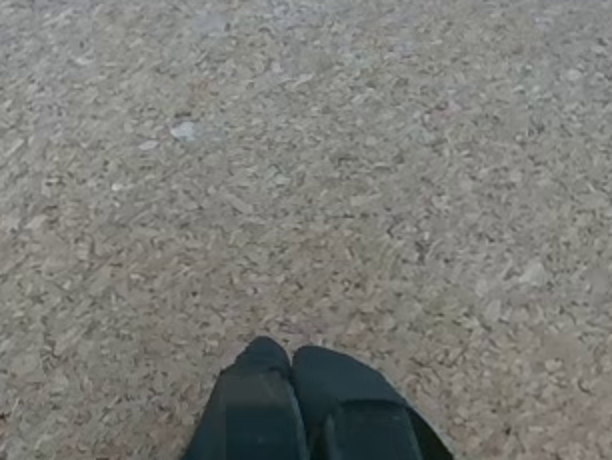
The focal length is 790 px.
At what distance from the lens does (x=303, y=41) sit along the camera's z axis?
158 millimetres

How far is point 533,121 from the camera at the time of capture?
14.8 centimetres

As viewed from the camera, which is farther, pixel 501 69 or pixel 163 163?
pixel 501 69

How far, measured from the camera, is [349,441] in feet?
0.233

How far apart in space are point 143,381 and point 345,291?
1.29 inches

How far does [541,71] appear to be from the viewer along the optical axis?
0.158 m

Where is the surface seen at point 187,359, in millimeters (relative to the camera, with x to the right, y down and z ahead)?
(-16, 18, 107)

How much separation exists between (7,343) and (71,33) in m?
0.072

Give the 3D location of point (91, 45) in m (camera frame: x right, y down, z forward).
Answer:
(-0.041, -0.035, 0.151)

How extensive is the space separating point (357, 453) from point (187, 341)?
1.77 inches

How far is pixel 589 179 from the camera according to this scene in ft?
0.457

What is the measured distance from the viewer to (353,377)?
0.295 ft

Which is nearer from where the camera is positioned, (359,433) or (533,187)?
(359,433)

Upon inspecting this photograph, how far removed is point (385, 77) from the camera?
6.00 inches

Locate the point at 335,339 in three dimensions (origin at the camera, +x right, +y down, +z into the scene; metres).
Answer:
(0.004, 0.016, 0.112)

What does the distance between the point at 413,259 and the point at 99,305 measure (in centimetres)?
4.8

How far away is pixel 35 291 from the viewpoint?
0.111 m

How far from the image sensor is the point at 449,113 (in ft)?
0.483

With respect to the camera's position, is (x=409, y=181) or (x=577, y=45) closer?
(x=409, y=181)

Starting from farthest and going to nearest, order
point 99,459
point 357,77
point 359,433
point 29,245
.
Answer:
point 357,77, point 29,245, point 99,459, point 359,433

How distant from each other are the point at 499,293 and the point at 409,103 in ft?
0.144

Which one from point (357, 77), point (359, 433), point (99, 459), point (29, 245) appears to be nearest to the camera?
point (359, 433)
